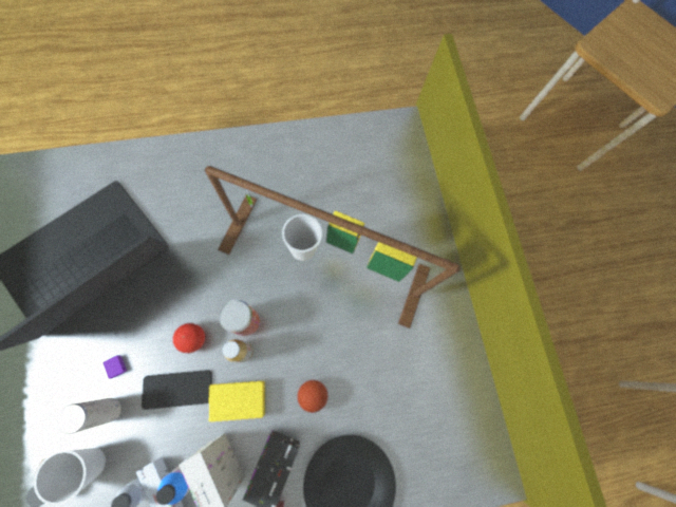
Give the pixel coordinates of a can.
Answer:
(239, 318)

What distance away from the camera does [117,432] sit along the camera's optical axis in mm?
795

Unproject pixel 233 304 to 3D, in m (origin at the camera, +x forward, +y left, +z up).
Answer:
(0.765, 0.211, -0.104)

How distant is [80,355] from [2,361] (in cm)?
16.1

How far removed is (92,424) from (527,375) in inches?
32.84

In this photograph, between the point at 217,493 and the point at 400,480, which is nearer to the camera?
the point at 217,493

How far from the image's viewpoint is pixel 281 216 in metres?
0.95

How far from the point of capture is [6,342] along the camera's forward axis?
0.67 metres

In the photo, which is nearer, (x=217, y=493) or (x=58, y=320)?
(x=217, y=493)

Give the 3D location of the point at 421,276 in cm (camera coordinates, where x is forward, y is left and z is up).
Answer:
(92.3, -20.6, -5.6)

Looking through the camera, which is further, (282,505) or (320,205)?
(320,205)

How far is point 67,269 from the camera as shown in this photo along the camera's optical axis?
2.854 feet

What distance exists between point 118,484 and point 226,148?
0.80 metres

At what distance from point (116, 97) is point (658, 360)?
2.75 meters

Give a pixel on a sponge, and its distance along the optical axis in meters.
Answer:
(342, 236), 0.721 meters

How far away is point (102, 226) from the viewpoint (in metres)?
0.90

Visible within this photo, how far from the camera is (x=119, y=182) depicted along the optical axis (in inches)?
37.44

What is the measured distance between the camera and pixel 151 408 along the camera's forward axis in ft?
2.64

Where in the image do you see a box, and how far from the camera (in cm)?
(271, 470), 72.9 cm

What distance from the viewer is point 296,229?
743mm
